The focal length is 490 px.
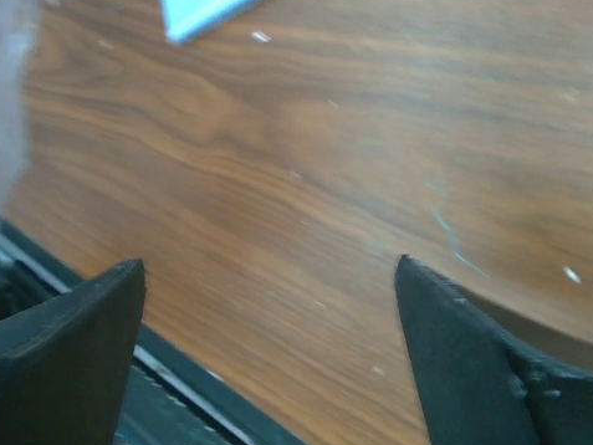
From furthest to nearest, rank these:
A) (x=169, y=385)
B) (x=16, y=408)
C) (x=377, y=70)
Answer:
(x=169, y=385)
(x=377, y=70)
(x=16, y=408)

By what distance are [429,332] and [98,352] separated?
78mm

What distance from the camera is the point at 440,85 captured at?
24.4 cm

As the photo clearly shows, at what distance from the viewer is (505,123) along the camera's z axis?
23.1 cm

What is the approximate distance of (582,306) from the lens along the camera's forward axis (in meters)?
0.222

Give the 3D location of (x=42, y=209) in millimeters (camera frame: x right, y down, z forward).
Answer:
(-234, -12, 438)

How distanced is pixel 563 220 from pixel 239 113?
19.2cm

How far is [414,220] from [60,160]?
31.7 centimetres

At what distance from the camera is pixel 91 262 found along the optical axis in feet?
1.330

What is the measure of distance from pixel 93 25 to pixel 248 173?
0.637ft

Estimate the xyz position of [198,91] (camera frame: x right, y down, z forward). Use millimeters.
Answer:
(-67, -89, 327)

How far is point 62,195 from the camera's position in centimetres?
42.0

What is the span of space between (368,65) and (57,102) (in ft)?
0.951

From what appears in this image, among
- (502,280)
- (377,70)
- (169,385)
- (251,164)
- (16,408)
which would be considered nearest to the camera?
(16,408)

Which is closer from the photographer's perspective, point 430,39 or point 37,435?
point 37,435

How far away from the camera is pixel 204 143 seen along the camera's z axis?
32.8 cm

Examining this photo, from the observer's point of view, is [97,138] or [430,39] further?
[97,138]

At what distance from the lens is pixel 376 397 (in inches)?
11.00

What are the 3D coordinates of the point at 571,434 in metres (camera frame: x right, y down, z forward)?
(0.035, 0.027, 0.065)

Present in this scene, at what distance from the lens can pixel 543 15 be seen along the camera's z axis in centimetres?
21.8

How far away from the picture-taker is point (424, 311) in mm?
125

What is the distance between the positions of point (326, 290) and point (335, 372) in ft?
0.160

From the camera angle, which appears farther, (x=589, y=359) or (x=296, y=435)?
(x=296, y=435)
